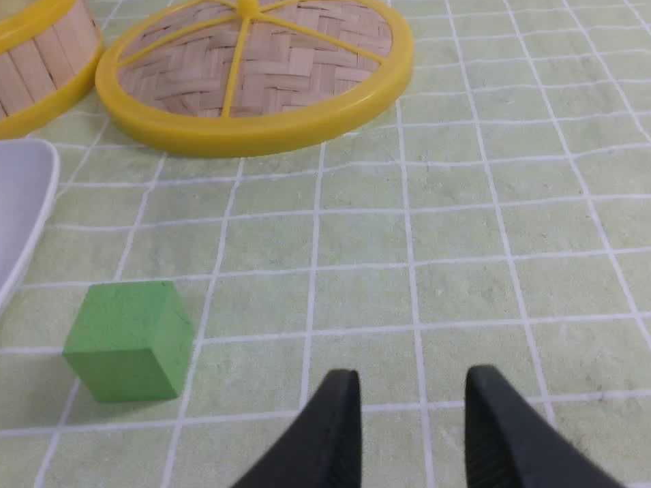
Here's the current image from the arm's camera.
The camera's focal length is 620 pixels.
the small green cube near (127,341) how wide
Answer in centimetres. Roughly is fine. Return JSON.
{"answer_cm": 5}
